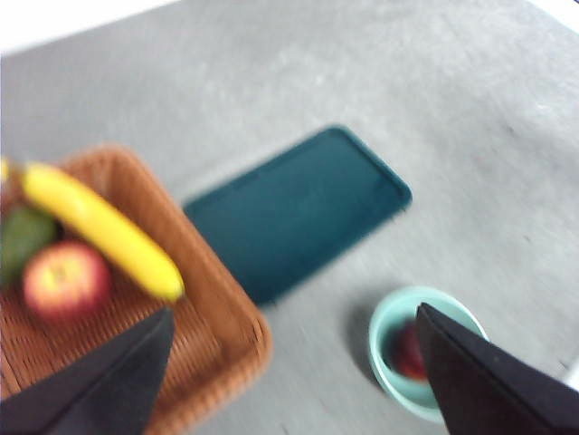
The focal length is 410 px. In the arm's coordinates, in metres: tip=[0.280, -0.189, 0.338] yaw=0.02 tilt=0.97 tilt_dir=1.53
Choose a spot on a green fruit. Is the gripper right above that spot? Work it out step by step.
Green fruit: at (23, 239)
Going straight down, the gripper lands: below the picture
Gap right in the picture ≈ -0.233 m
Gap up in the picture ≈ 0.156 m
Picture right, in the arm's axes = (cos(yaw), sin(yaw)) = (cos(0.02), sin(0.02)) = (1.000, 0.020)
Picture up, in the arm's axes = (-sin(yaw), cos(yaw)) = (-0.020, 1.000)
Move = gap right × picture right + gap up × picture up = -0.233 × (1.000, 0.020) + 0.156 × (-0.020, 1.000) = (-0.236, 0.151) m
Goal = tip + move = (0.280, -0.189) + (-0.236, 0.151) = (0.044, -0.038) m
Length of the move = √((-0.236)² + 0.151²) = 0.280 m
Lined up (within 0.02 m)? 0.280 ≥ 0.02, so no
